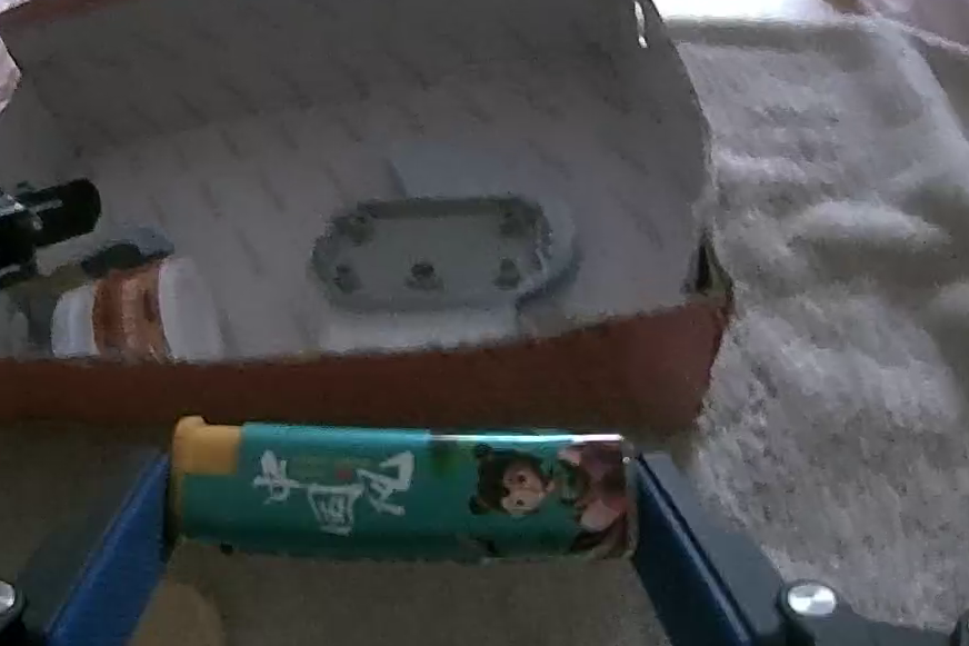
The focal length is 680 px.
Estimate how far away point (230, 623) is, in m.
0.16
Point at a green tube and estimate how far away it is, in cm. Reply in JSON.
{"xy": [259, 484], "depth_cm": 10.8}
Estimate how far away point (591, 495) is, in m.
0.10
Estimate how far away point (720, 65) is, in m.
0.26
